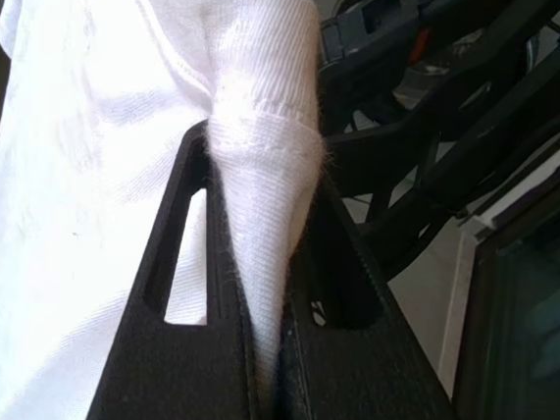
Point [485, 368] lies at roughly 173.9 centimeters from the camera.
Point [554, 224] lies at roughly 194.1 centimeters from the camera.
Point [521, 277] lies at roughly 190.1 centimeters from the camera.
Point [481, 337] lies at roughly 179.7 centimeters from the camera.
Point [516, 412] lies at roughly 165.8 centimeters from the camera.
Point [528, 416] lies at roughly 164.9 centimeters from the camera.
